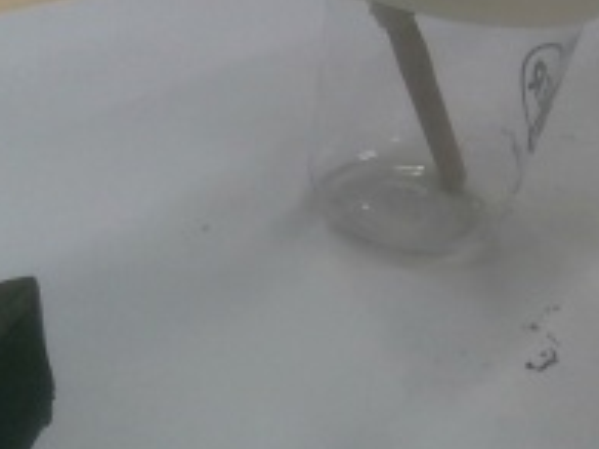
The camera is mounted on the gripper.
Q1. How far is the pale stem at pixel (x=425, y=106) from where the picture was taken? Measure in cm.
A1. 18.8 cm.

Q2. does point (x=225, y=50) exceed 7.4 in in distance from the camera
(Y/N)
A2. Y.

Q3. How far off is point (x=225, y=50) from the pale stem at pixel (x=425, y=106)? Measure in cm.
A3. 17.0 cm.

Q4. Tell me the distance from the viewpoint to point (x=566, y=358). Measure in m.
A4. 0.197 m.

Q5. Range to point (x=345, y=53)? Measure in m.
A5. 0.193 m.

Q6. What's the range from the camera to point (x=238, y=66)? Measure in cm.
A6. 32.3 cm.

